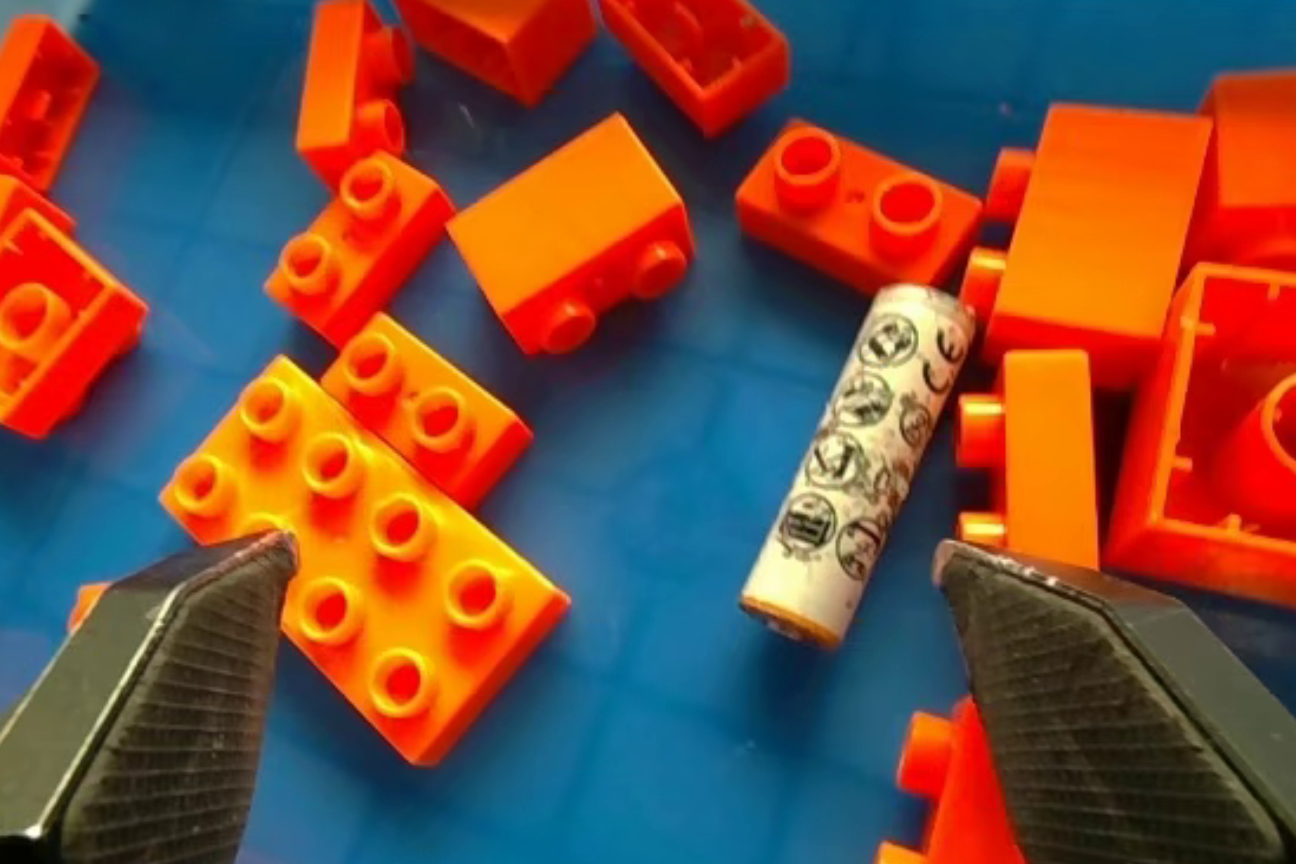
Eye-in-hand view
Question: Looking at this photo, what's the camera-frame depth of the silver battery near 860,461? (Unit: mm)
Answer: The silver battery near 860,461 sits about 119 millimetres away.

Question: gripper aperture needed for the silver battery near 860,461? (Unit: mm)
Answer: 13 millimetres, roughly.

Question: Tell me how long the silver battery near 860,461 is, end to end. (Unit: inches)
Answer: My estimate is 2.0 inches.

